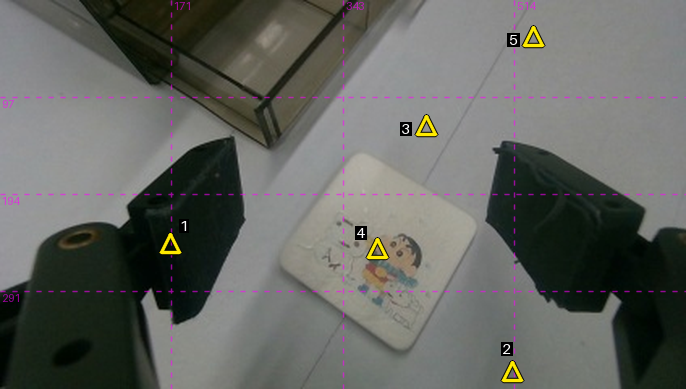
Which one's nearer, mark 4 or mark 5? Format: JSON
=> {"estimate": "mark 4"}
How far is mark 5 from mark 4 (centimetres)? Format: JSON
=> {"estimate_cm": 13.4}
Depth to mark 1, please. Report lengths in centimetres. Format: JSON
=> {"estimate_cm": 6.6}
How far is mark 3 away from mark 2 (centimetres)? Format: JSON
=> {"estimate_cm": 10.1}
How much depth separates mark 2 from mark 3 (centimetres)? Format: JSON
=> {"estimate_cm": 3.6}
